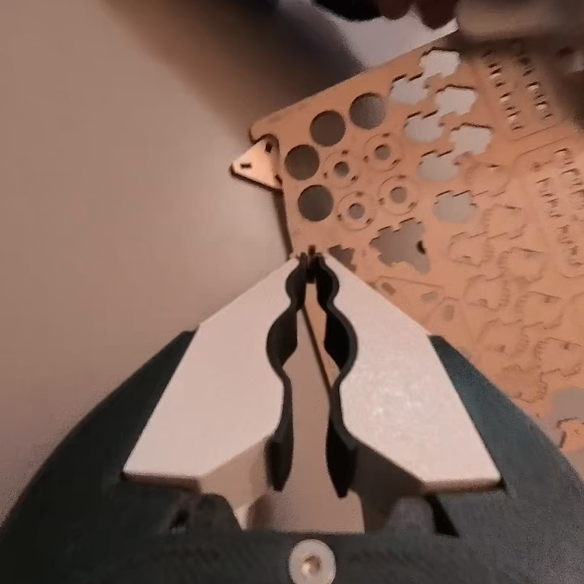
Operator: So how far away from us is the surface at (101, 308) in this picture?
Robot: 15 cm.
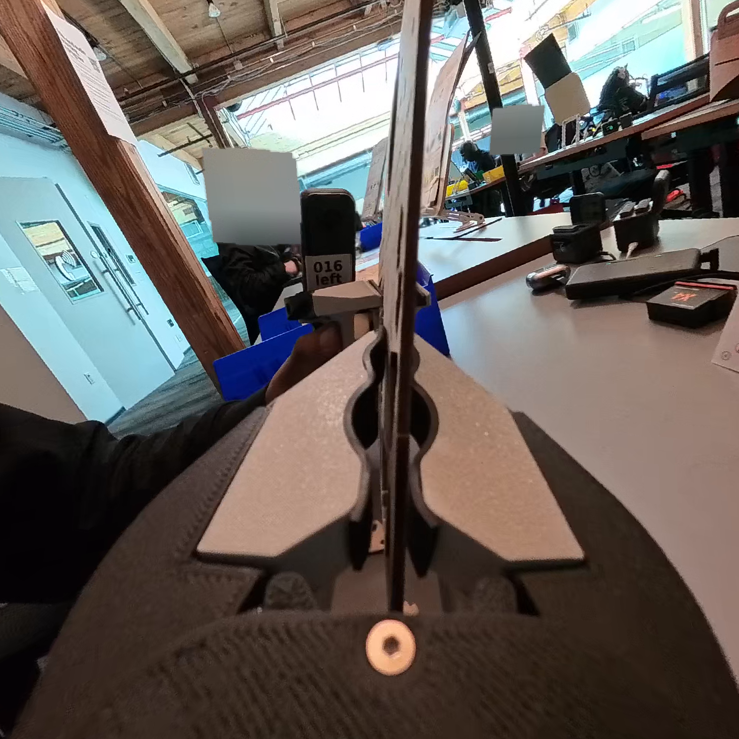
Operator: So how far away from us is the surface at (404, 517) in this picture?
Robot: 11 cm.
